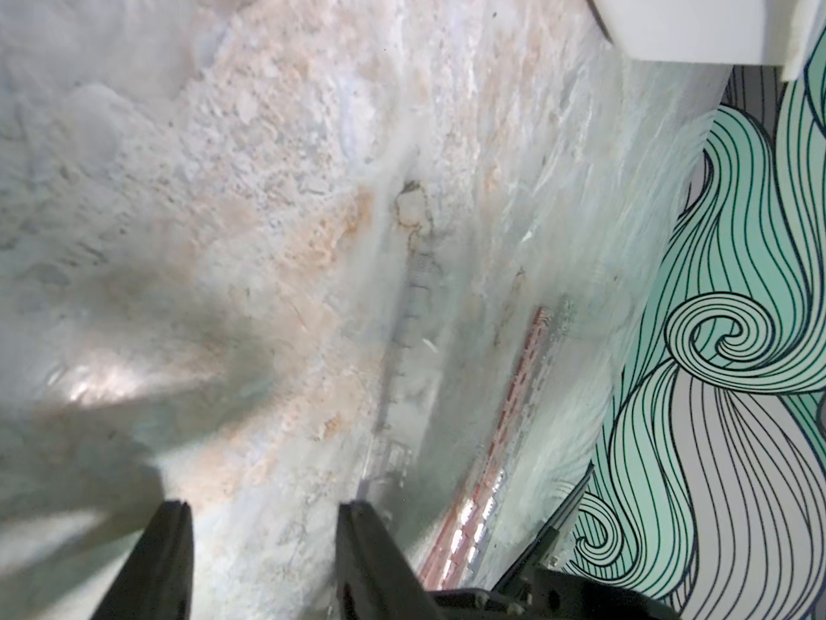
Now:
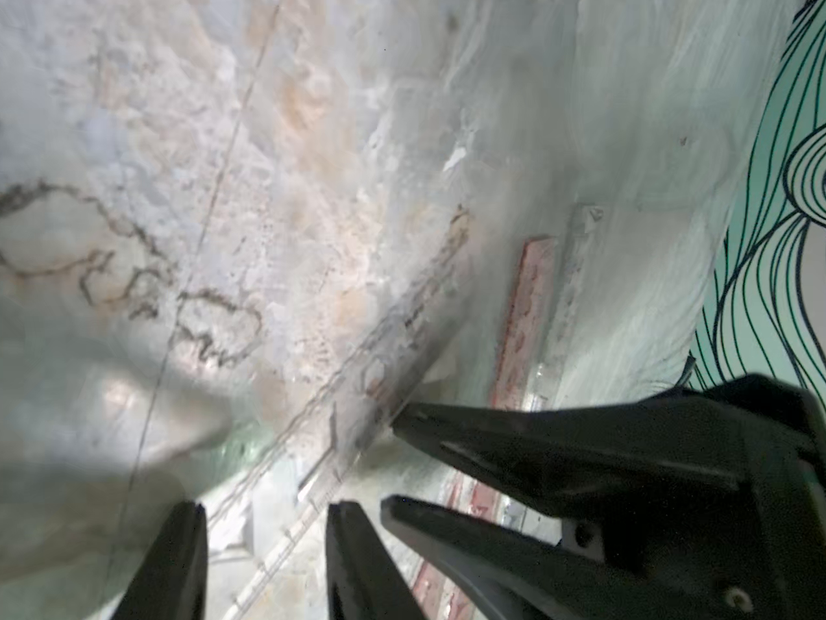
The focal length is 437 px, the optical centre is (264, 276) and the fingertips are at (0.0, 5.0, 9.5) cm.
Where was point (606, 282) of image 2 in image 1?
[563, 366]
